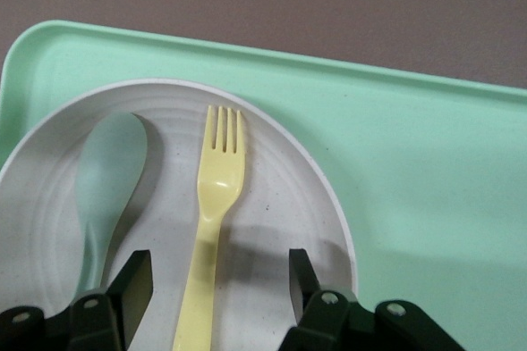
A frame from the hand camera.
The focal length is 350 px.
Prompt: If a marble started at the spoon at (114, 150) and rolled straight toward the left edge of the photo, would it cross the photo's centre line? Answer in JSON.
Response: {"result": "no"}

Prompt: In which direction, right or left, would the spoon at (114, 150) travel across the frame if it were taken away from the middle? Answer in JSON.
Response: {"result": "left"}

